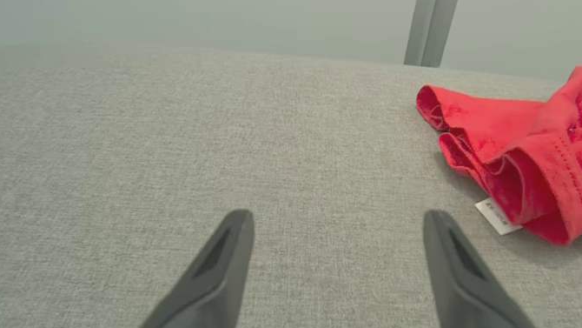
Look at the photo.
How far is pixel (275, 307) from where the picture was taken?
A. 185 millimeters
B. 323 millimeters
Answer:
A
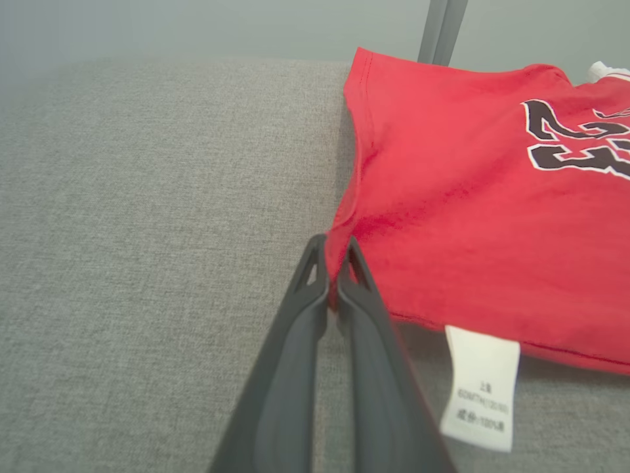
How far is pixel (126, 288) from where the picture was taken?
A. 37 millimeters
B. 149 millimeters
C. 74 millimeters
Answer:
B
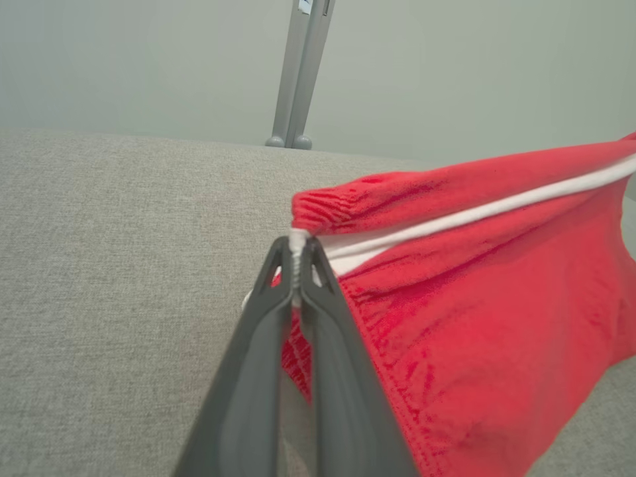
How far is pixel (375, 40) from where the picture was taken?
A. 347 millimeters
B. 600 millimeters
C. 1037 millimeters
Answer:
B
